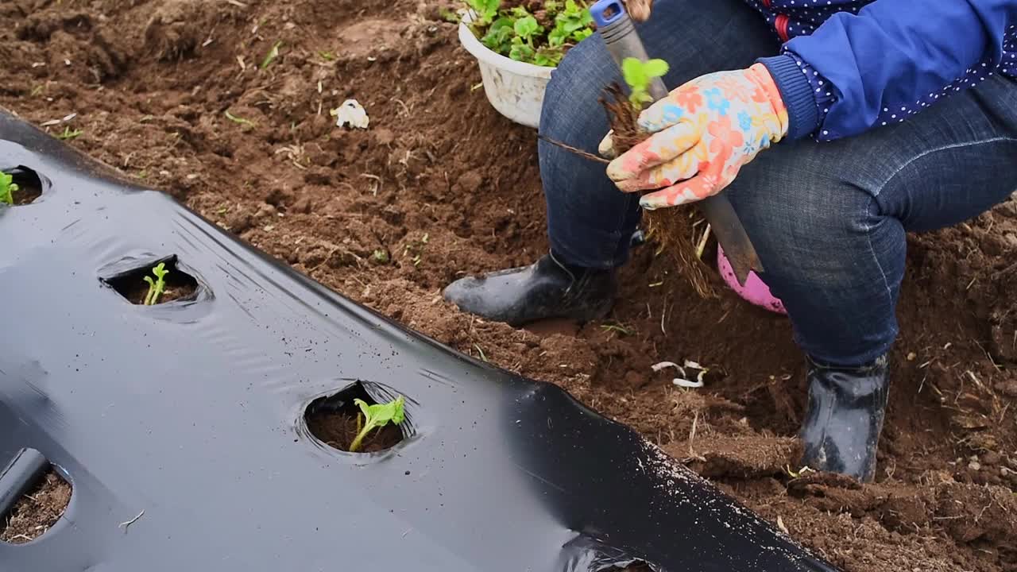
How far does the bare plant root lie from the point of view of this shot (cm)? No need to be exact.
201
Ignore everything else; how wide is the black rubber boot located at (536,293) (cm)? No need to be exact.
10
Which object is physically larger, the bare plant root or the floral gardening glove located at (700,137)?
bare plant root
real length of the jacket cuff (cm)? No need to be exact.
11
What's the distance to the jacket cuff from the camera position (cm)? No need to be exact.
176
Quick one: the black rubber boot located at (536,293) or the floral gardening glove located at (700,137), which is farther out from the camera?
black rubber boot
